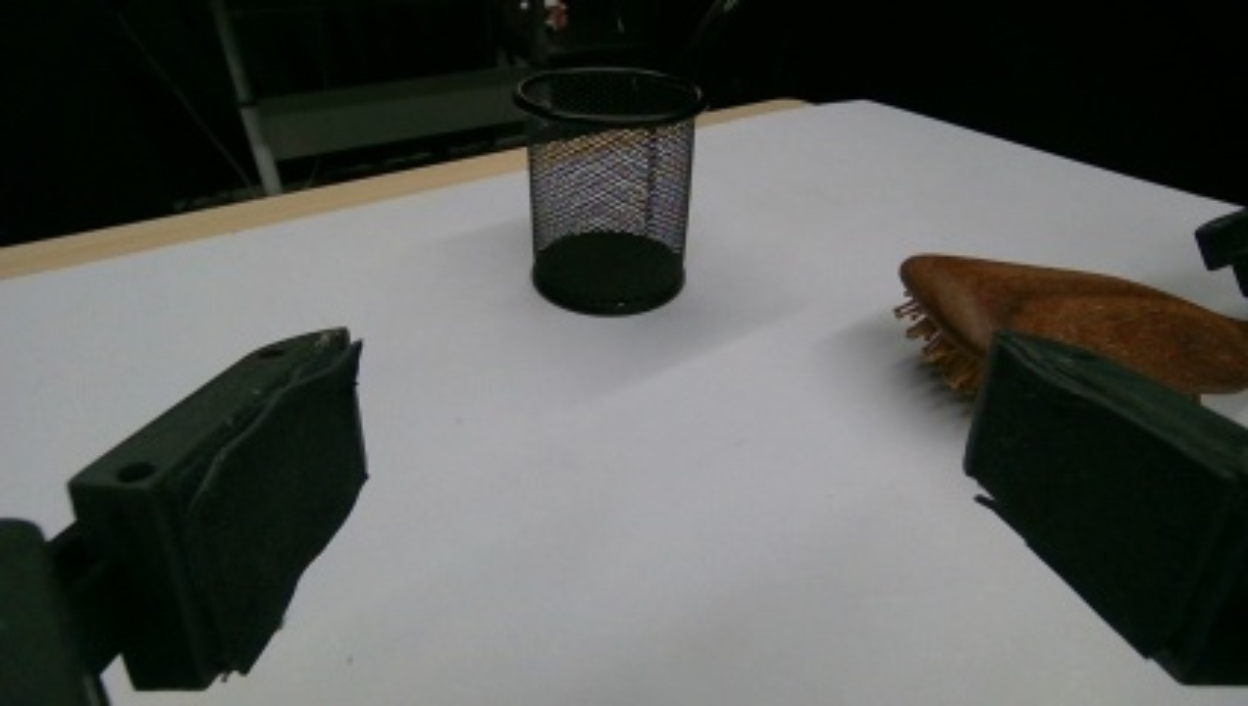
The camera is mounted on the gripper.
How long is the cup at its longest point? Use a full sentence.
The physical length of the cup comes to roughly 12.5 centimeters.
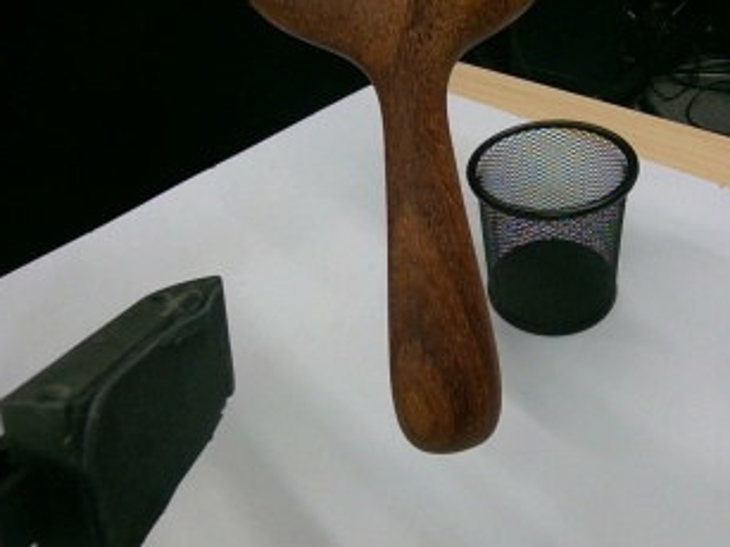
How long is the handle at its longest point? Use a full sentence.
The physical length of the handle comes to roughly 9.6 centimeters.
